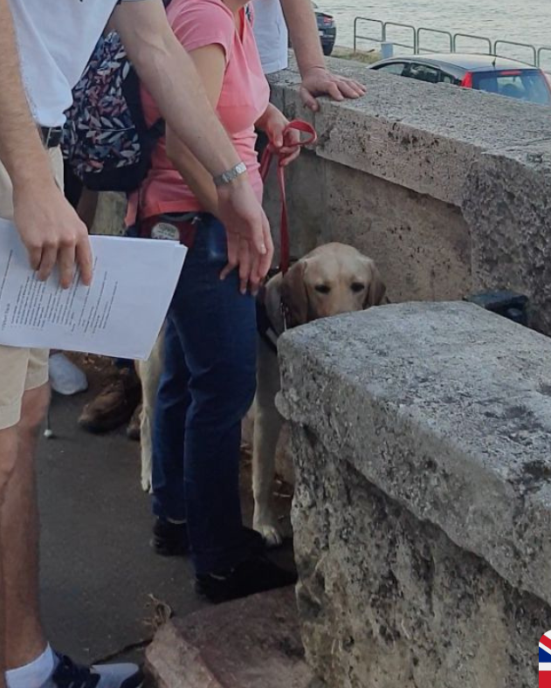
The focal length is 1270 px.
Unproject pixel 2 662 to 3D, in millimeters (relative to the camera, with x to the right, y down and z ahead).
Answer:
(-493, 572, 2316)

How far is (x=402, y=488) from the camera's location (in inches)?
77.6

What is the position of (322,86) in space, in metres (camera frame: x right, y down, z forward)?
(0.13, -0.71, 3.44)

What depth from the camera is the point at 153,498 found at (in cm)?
334

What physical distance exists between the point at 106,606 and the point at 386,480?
128cm

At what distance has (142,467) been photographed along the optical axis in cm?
372

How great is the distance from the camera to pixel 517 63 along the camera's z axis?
18.5 metres

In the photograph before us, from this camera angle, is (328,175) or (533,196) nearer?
(533,196)

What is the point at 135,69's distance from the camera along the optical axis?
2.47m

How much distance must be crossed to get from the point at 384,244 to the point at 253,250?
0.71 m

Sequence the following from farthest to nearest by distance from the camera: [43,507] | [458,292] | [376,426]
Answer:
[43,507]
[458,292]
[376,426]

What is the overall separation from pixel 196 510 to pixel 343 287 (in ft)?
2.11

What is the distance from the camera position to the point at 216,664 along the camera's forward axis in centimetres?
262

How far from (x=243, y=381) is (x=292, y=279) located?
0.40 metres

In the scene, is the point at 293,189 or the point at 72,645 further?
the point at 293,189

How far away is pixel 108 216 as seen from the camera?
4.77 m

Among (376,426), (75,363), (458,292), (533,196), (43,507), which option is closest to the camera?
(376,426)

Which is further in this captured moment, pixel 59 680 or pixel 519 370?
pixel 59 680

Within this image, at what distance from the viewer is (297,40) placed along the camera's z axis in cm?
355

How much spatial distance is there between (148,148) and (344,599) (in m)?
1.15

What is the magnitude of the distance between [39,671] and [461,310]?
43.5 inches

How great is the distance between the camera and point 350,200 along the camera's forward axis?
341cm

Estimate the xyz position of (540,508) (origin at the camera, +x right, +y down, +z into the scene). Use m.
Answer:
(0.35, 0.21, 1.69)
